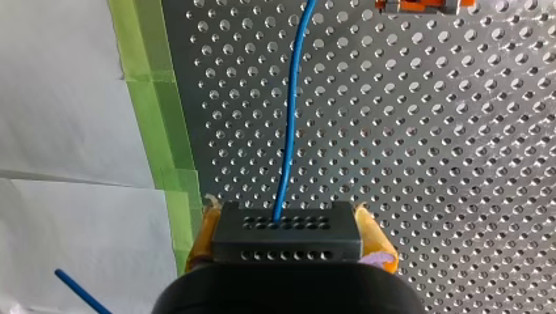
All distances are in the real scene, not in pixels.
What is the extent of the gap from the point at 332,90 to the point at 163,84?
0.16 meters

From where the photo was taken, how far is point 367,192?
1.281 ft

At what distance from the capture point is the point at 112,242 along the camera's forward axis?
0.49 m

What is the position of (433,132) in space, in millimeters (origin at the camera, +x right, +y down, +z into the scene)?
(138, -32, 355)

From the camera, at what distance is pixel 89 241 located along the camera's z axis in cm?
49.3

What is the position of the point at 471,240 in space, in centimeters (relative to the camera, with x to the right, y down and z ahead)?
(19.1, 7.2, 39.6)

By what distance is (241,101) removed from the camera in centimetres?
36.9

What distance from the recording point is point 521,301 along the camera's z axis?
0.42 meters

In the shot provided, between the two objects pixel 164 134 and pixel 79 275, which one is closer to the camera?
pixel 164 134

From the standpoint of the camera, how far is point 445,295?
43.1 centimetres

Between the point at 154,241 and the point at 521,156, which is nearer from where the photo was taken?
the point at 521,156

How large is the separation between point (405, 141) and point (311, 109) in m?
0.09

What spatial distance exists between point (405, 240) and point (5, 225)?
0.49 metres

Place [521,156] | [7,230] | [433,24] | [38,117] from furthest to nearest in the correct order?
1. [7,230]
2. [38,117]
3. [521,156]
4. [433,24]

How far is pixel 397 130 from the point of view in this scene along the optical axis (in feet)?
1.17

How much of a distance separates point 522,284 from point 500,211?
9.5 cm

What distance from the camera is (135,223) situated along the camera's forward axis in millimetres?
462

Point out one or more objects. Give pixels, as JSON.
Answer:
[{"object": "black connector", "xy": [286, 226]}, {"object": "blue cable", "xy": [289, 131]}]
